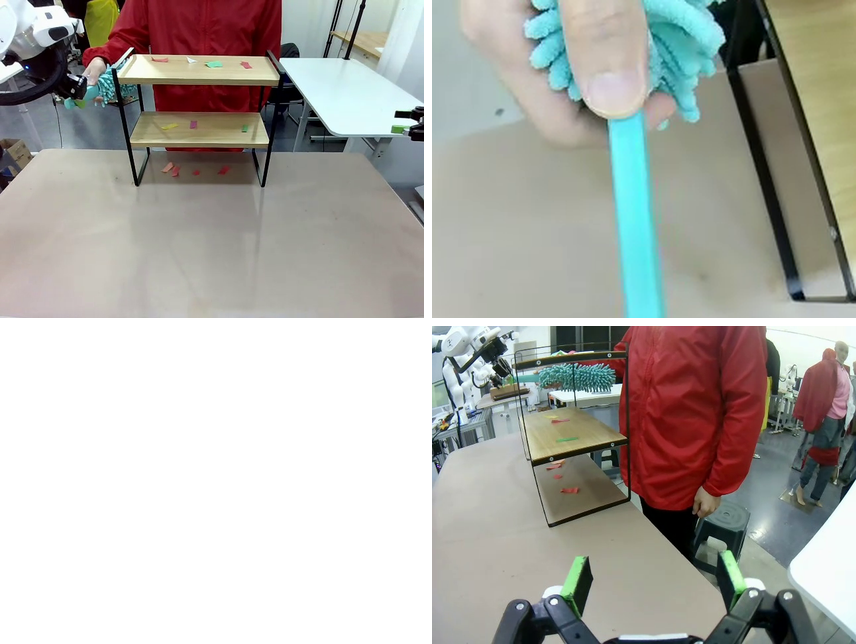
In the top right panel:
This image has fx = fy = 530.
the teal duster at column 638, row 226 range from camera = 13.9 centimeters.
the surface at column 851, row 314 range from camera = 39.9 centimeters.
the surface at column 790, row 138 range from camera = 44.3 centimeters.
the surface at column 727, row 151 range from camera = 44.2 centimeters.
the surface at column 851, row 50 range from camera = 28.7 centimeters.
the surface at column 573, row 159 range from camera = 45.0 centimeters.
